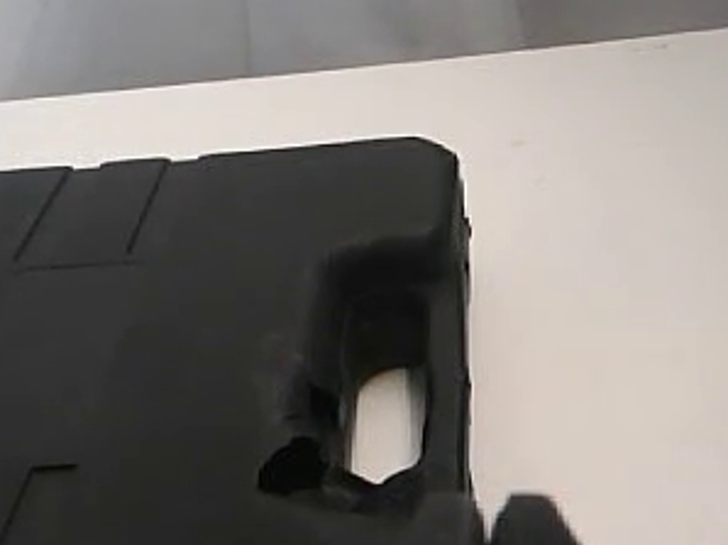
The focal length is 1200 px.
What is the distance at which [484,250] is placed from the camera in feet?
1.651

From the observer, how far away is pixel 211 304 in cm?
39.2

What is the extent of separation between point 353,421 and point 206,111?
285 millimetres

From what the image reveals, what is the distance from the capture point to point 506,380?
0.428 meters

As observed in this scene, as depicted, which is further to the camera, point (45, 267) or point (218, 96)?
point (218, 96)

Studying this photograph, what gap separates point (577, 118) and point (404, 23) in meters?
0.249

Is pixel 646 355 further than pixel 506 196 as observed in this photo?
No

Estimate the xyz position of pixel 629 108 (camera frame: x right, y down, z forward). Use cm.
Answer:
(13.3, -8.2, 59.7)

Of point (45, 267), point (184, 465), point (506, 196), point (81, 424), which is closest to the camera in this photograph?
point (184, 465)

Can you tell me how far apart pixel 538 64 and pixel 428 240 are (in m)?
0.271

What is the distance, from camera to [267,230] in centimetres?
42.9

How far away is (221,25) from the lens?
829mm

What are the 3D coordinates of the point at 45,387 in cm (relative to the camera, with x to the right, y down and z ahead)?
(-9.3, 3.4, 36.3)

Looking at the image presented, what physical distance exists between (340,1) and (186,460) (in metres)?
0.538

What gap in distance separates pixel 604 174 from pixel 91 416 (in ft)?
0.929

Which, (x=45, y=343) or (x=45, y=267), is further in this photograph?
(x=45, y=267)

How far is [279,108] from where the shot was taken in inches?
25.53

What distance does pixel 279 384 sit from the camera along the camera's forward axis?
350 mm

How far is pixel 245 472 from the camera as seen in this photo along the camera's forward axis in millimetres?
319

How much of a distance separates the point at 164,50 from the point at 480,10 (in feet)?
0.706

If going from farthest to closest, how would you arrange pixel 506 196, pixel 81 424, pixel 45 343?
pixel 506 196
pixel 45 343
pixel 81 424

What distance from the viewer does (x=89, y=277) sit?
0.416 m

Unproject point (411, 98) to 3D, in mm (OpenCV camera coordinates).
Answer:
(25, -91, 637)
